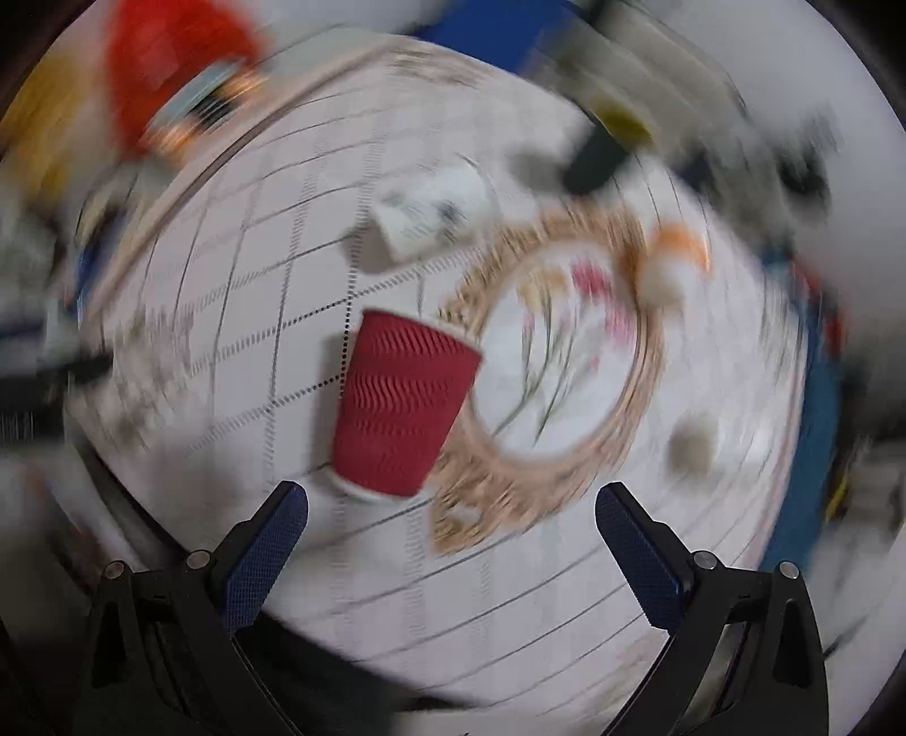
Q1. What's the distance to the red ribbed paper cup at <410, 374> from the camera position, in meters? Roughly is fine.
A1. 0.20 m

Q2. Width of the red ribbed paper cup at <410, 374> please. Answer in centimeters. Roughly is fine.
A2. 7 cm

